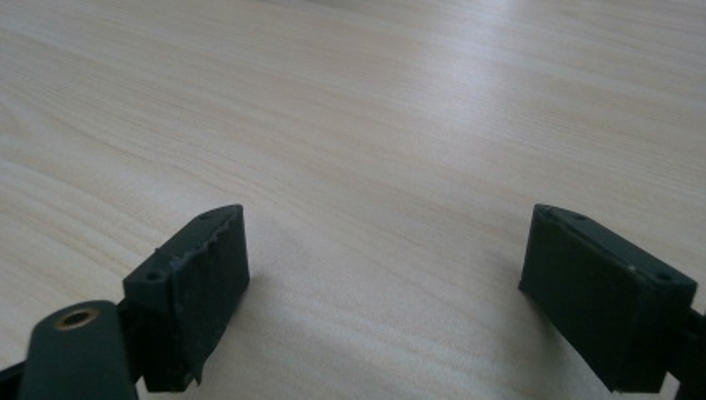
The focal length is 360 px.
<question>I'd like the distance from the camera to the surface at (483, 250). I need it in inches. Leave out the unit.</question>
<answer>4.3</answer>
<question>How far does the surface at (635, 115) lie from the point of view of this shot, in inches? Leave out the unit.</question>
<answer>5.7</answer>
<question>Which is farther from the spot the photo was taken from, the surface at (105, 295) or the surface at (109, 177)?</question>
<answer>surface at (109, 177)</answer>
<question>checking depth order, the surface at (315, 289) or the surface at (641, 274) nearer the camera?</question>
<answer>surface at (641, 274)</answer>
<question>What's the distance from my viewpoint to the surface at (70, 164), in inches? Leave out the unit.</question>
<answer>5.1</answer>
